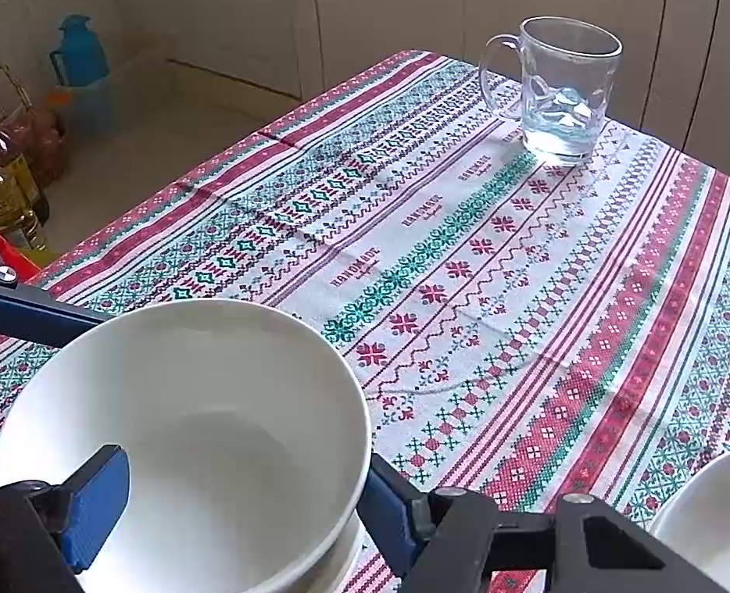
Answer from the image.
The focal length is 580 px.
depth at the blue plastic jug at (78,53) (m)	1.379
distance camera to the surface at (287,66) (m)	1.381
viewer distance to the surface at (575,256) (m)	0.359
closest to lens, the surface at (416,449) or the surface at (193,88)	surface at (416,449)
